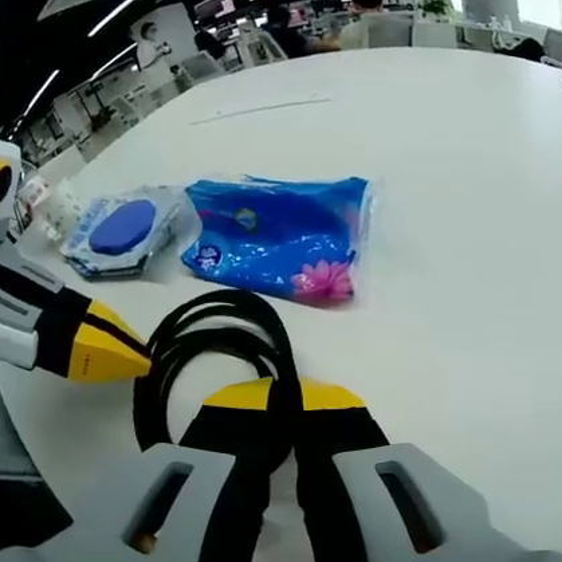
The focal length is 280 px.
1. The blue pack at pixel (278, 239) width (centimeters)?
About 7.4 cm
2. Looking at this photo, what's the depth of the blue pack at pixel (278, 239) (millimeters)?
About 191 mm
